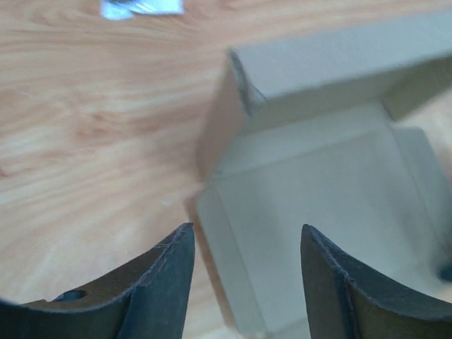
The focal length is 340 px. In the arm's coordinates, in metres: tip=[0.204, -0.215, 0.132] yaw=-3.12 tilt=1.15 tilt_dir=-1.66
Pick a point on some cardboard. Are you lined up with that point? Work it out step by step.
Cardboard: pixel (309, 160)
Spot straight below the gripper: (208, 249)
Offset right in the image ~ 0.088 m
Offset up in the image ~ 0.081 m
Image right, in the arm's axes = (cos(yaw), sin(yaw)) = (cos(-3.12), sin(-3.12)) = (-1.000, -0.022)
Image up, in the arm's axes = (-sin(yaw), cos(yaw)) = (0.022, -1.000)
Move = offset right * image right + offset up * image up = 0.088 * (-1.000, -0.022) + 0.081 * (0.022, -1.000) = (-0.086, -0.083) m
Goal = tip + move = (0.204, -0.215) + (-0.086, -0.083) = (0.118, -0.298) m
Length of the move = sqrt((-0.086)**2 + (-0.083)**2) = 0.120 m
Lined up (within 0.02 m)? 0.120 >= 0.02, so no
